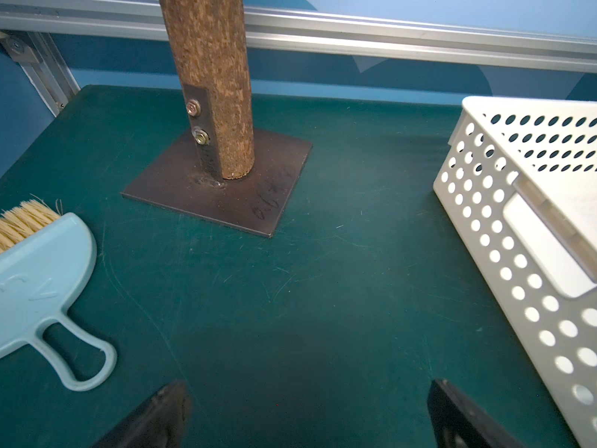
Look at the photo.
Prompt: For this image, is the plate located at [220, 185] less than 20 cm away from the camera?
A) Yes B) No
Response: B

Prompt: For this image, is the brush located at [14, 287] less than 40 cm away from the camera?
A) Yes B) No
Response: A

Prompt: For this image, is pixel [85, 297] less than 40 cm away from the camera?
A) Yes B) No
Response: A

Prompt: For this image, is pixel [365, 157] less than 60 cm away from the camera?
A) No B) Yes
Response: B

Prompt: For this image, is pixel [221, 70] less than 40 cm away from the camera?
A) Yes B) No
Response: A

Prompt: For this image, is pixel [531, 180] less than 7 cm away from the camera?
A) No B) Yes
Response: A

